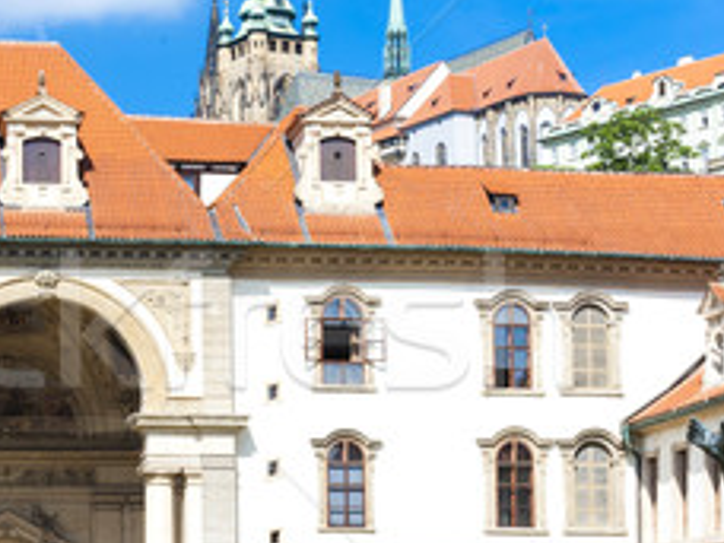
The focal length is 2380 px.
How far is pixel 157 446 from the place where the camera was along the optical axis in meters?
50.3

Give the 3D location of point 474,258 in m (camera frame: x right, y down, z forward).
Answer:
(2.47, -0.28, 53.03)

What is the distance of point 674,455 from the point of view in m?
51.6

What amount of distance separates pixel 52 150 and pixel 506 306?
10664mm

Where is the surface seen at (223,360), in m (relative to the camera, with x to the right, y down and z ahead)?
(-2.95, 1.90, 51.02)

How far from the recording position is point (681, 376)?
177 feet

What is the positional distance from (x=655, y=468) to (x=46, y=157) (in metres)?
14.9

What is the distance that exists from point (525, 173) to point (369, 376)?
7.72 meters

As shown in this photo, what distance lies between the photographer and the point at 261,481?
168ft

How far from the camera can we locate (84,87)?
2201 inches

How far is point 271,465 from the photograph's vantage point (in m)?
51.3

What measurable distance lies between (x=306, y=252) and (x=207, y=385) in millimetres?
3723

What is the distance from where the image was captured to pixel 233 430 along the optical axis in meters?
50.7

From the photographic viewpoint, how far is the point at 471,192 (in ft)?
180

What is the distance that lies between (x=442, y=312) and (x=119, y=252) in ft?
24.5

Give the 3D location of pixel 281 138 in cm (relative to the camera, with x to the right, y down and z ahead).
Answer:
(-188, -310, 5559)

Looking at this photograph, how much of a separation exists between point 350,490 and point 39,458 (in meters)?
8.21

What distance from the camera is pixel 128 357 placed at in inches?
2150
